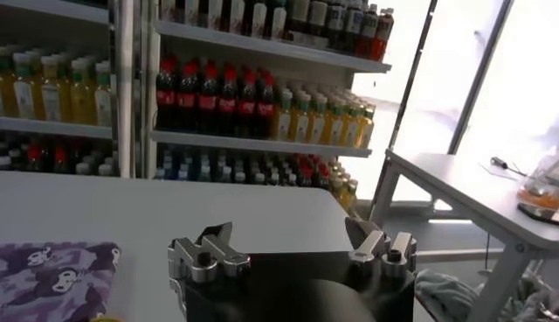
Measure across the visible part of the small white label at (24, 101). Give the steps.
True size ≈ 11.0 cm
Edge pixels: (21, 81), (27, 118)
Size in the image = √((27 − 21)² + (118 − 81)²) = 37 px
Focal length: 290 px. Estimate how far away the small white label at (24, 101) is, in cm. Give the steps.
Distance from the camera = focal length × true size ÷ size in the image = 290 × 11.0 ÷ 37 = 86.2 cm
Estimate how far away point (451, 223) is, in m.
2.382
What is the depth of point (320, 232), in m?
0.477
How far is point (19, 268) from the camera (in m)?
0.273
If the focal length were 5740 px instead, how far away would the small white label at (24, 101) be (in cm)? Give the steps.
Distance from the camera = focal length × true size ÷ size in the image = 5740 × 11.0 ÷ 37 = 1706.5 cm
